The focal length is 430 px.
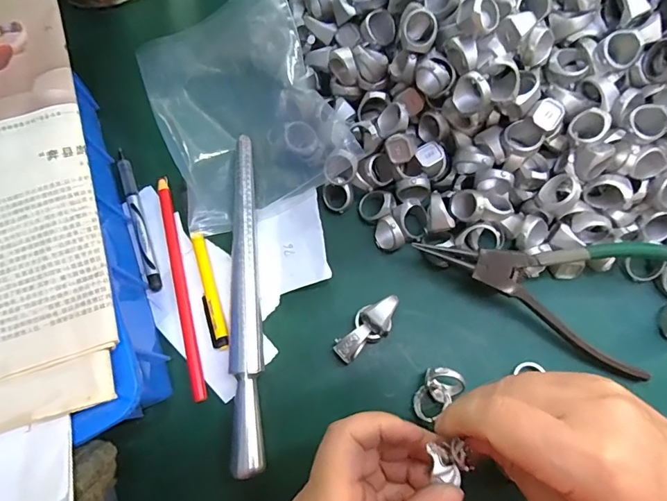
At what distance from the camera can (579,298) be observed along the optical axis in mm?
303

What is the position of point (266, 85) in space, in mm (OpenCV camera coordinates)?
(-56, -139, 364)

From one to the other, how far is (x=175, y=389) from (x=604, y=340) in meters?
0.291

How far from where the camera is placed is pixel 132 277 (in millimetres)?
307

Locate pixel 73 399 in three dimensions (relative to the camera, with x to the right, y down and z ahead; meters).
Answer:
(-0.119, 0.068, 0.199)

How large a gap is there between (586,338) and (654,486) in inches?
5.79

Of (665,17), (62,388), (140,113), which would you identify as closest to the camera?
(62,388)

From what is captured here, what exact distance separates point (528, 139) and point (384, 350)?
0.583 feet

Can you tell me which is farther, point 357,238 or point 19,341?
point 357,238

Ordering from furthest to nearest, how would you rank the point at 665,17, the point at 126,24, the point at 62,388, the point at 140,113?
1. the point at 126,24
2. the point at 140,113
3. the point at 665,17
4. the point at 62,388

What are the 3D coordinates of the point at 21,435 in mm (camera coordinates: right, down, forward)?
(-146, 86, 202)

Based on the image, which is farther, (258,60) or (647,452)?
(258,60)

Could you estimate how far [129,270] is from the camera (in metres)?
0.309

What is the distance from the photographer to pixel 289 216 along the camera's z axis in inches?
12.80

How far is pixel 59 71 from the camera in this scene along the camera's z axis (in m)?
0.246

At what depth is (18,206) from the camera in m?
0.224

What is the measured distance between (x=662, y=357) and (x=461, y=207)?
16.8 cm

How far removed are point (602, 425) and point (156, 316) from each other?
0.271 meters

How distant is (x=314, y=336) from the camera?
0.303 m

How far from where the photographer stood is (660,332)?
297 millimetres

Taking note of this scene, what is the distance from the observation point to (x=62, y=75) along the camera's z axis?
0.807ft

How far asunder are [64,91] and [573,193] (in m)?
0.318

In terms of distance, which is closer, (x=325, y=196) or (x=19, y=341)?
(x=19, y=341)
